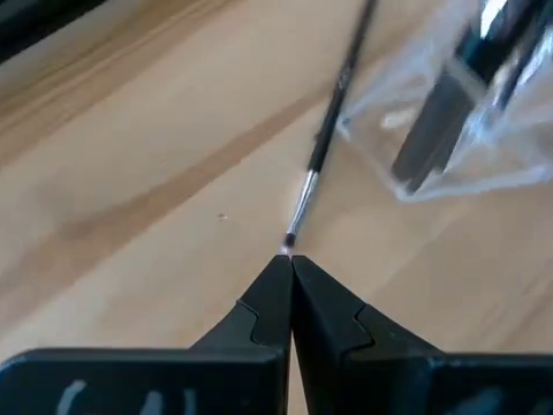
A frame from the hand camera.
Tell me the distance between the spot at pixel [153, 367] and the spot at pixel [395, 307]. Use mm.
Close to 163 mm.
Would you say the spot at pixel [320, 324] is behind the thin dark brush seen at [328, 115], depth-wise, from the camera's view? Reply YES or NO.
NO
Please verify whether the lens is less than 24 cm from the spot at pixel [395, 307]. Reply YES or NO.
YES
